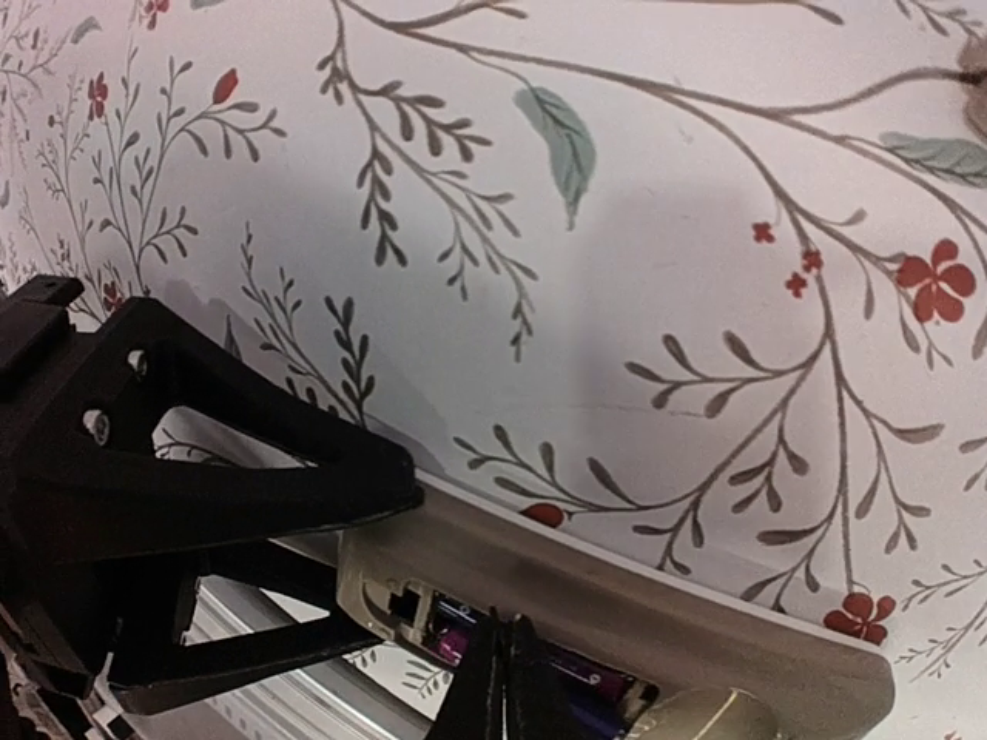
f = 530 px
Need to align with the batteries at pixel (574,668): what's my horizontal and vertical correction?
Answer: right: 1.4 centimetres / down: 0.8 centimetres
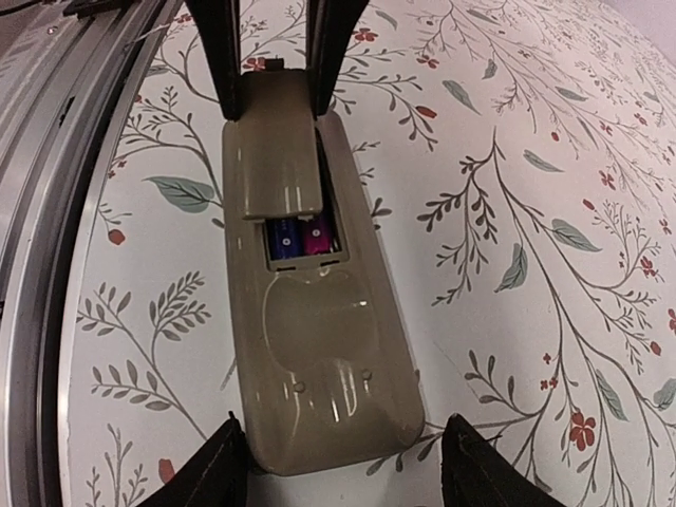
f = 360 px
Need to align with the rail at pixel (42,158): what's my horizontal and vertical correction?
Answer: left: 15.3 centimetres / up: 7.2 centimetres
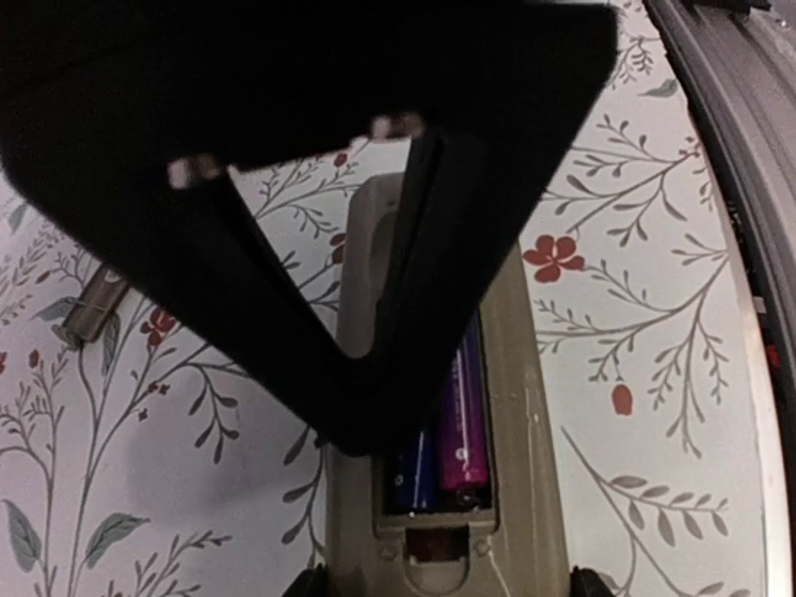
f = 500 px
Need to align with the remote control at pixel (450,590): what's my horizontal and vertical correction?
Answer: right: 0.1 centimetres / up: 1.1 centimetres
